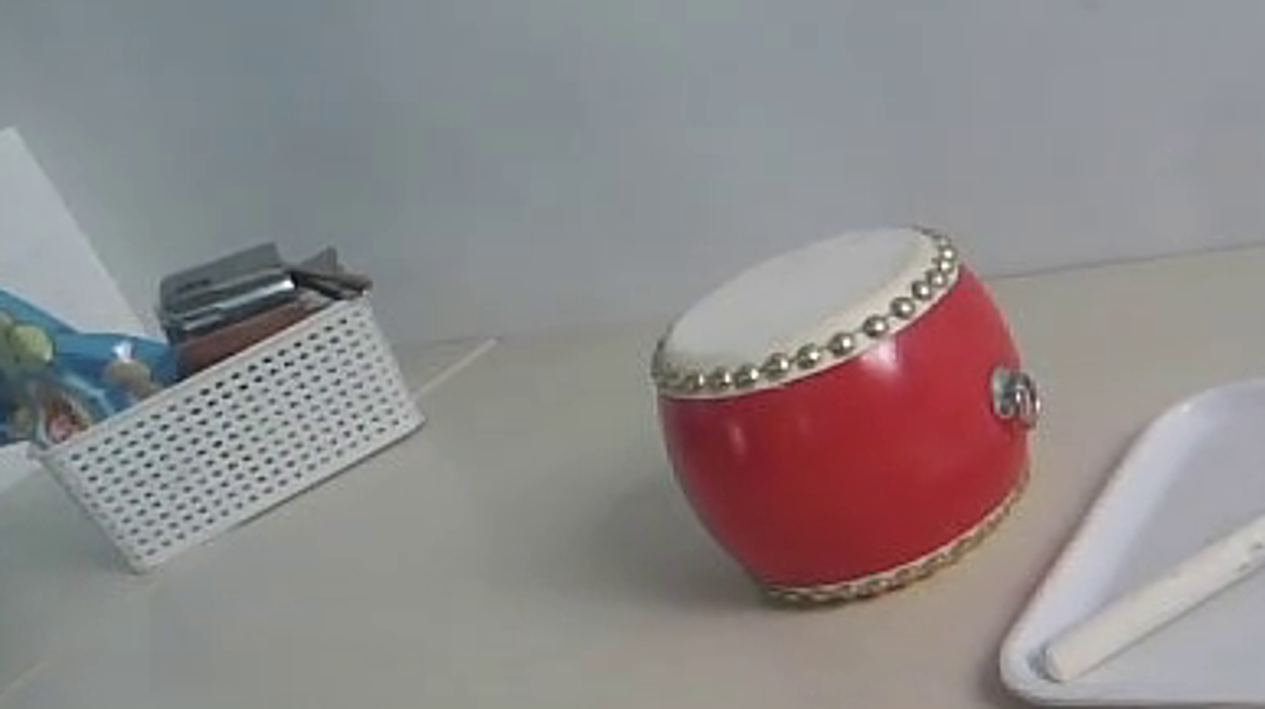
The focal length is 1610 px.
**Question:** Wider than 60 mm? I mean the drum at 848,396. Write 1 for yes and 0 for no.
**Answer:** 1

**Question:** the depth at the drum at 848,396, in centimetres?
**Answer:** approximately 56.6 cm

